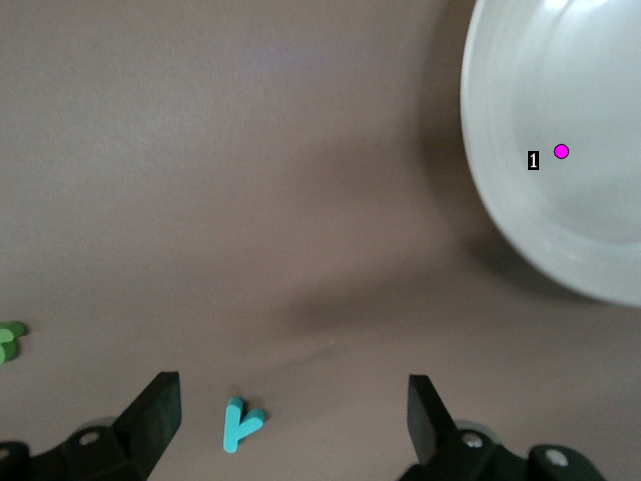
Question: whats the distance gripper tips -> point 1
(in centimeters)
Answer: 15.8 centimetres

